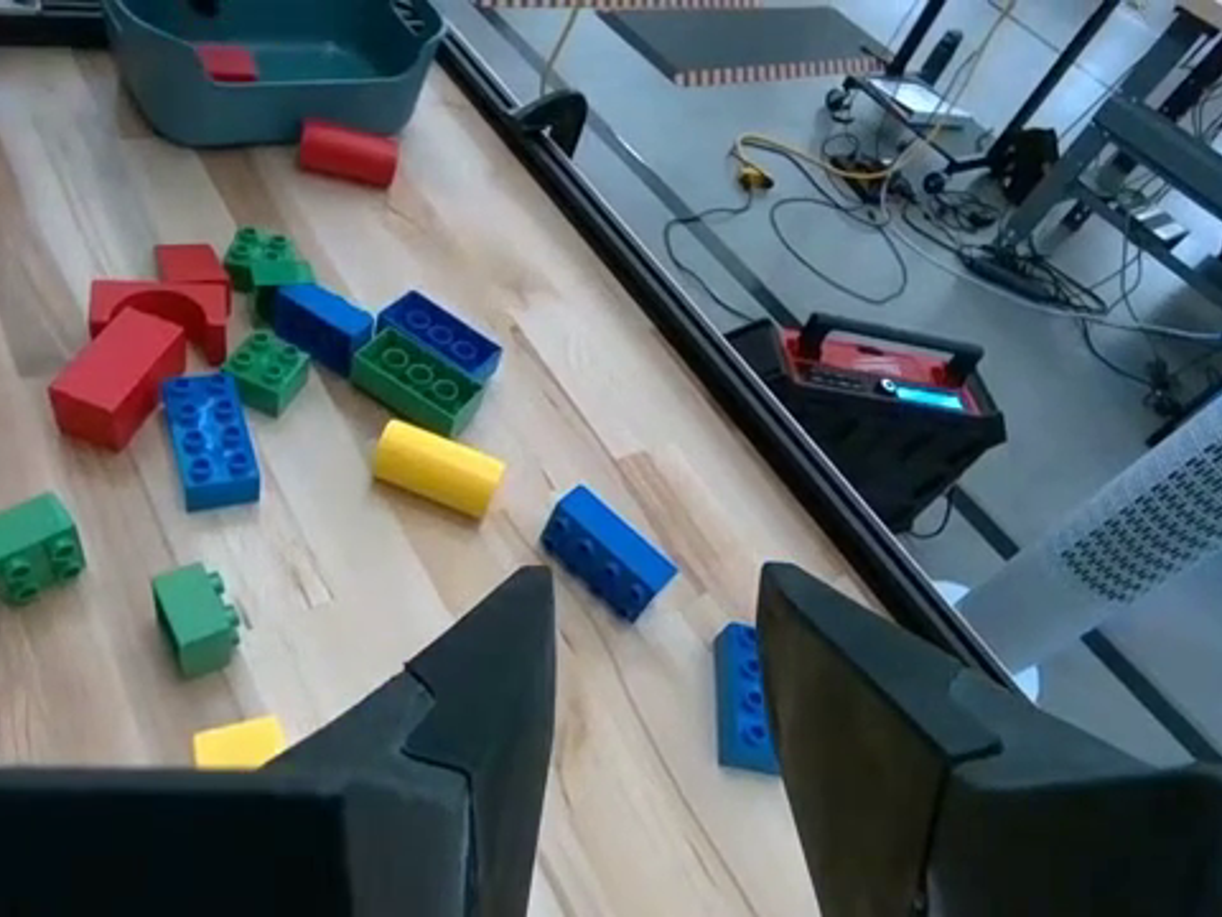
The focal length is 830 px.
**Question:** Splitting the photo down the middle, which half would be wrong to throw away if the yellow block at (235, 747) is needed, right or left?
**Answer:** Left.

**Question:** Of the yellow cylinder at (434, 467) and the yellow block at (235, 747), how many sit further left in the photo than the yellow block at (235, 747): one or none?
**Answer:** None.

